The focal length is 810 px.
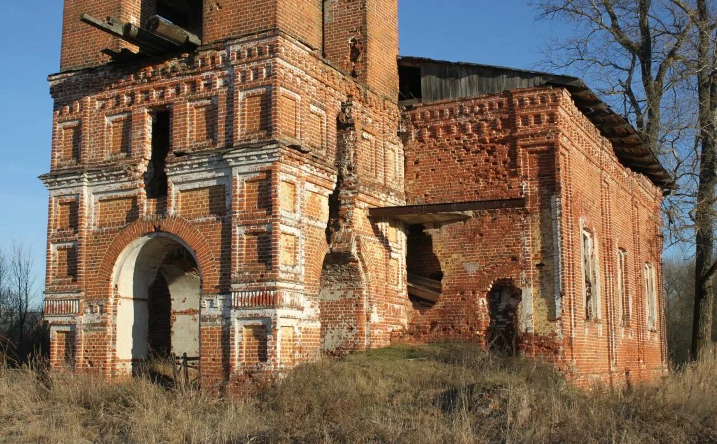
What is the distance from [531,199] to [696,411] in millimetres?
5200

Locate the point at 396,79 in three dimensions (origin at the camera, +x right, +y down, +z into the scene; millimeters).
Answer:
(827, -3125, 17844)

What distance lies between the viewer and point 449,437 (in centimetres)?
1000

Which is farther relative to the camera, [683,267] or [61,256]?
[683,267]

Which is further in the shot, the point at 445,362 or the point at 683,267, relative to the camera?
the point at 683,267

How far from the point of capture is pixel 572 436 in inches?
405

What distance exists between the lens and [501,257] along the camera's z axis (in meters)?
16.1

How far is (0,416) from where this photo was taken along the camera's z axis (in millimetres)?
12445

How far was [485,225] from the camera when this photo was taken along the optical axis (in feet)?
53.8

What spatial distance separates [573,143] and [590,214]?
192 centimetres

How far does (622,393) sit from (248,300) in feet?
21.2

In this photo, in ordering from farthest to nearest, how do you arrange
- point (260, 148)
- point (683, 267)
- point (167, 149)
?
point (683, 267) > point (167, 149) > point (260, 148)

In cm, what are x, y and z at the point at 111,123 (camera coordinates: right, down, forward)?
(-466, -185, 1529)

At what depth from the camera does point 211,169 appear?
551 inches

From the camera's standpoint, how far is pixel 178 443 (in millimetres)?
10344

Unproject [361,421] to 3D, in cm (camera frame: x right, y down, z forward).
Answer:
(4, 269, 1092)

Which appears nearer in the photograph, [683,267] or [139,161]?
[139,161]

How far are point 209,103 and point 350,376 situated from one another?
17.6 ft

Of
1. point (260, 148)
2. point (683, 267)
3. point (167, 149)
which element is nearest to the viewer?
point (260, 148)

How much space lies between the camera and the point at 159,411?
37.7 ft

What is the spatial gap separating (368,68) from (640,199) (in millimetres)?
10880

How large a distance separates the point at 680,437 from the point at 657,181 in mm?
16745

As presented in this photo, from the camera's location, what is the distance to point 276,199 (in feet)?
43.6
